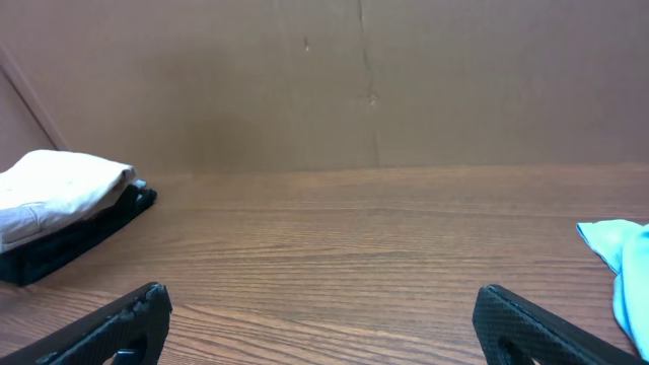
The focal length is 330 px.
Question: Is the light-blue garment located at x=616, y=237 sitting left or right of the fingertips?
Answer: Right

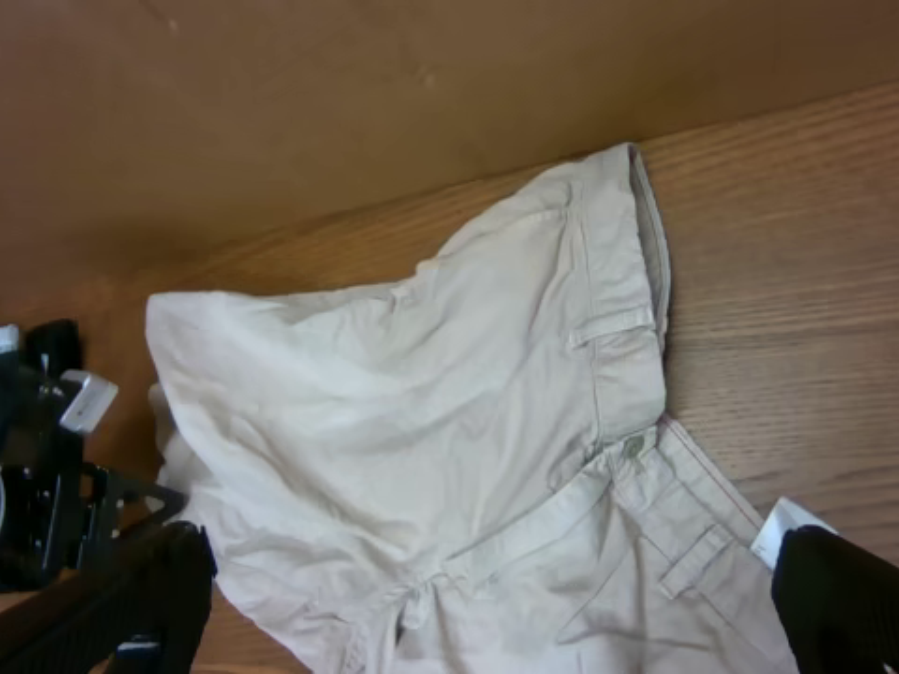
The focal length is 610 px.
Question: Is the beige cloth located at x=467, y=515 sitting left or right of the fingertips?
Answer: Left

